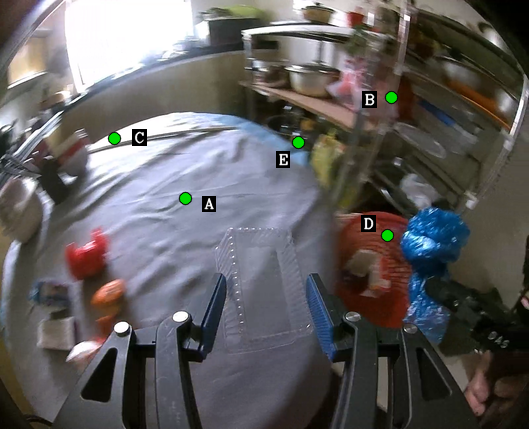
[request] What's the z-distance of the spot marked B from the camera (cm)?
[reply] 37.3
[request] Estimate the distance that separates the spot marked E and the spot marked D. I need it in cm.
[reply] 59.6
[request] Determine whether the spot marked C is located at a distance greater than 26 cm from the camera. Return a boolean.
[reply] True
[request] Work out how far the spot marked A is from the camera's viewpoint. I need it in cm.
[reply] 30.4
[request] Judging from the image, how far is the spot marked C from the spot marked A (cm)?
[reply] 48.1
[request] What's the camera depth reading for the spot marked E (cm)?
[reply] 81.7
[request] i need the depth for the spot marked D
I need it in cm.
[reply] 37.5
